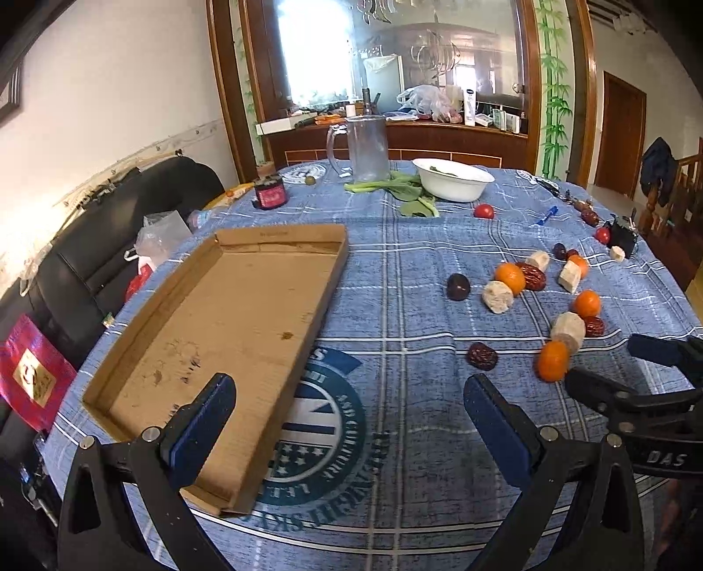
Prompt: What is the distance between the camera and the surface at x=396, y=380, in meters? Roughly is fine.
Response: 0.20

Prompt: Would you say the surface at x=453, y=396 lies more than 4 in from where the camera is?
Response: yes

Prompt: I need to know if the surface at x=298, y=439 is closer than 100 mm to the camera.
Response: no

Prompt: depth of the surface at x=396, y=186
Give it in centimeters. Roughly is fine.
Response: 46

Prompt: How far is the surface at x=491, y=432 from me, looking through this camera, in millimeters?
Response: 77

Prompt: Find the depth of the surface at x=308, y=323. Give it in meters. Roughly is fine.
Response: 0.20

